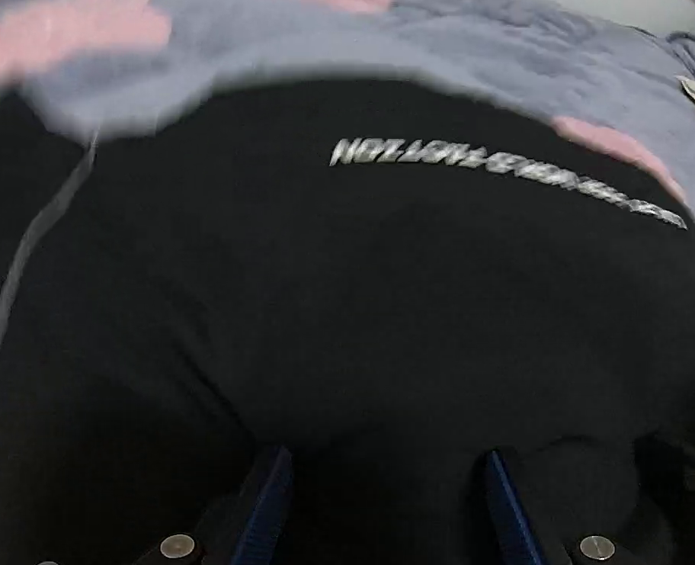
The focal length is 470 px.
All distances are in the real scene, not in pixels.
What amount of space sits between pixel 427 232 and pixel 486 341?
44mm

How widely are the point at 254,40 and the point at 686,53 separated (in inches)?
32.05

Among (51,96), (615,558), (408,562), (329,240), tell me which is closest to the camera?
(615,558)

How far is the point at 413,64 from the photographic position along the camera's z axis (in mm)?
412

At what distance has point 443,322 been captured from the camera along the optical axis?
13.6cm

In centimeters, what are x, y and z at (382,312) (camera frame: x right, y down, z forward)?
(1.0, 0.9, 13.9)

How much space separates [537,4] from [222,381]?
0.772 m

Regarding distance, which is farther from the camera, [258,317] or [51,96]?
[51,96]

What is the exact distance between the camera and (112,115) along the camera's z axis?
28.0 centimetres

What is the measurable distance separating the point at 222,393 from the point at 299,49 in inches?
13.87

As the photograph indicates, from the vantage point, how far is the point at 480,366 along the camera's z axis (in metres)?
0.128

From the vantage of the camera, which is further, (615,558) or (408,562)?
(408,562)

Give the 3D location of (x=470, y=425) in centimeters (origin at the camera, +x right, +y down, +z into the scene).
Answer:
(3.2, 3.7, 11.7)

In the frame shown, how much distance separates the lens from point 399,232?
157 millimetres

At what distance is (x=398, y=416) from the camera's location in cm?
12.0

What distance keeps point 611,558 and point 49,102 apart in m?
0.382

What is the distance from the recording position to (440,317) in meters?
0.137

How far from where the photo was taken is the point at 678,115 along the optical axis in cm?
53.9

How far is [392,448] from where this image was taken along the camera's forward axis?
115mm

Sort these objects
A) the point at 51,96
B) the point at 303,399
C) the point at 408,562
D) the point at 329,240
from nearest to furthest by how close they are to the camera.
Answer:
the point at 408,562, the point at 303,399, the point at 329,240, the point at 51,96

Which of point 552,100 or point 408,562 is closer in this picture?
point 408,562

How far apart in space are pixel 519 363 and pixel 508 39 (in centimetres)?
54.0

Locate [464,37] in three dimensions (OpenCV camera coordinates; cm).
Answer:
(13.0, -29.4, 49.4)
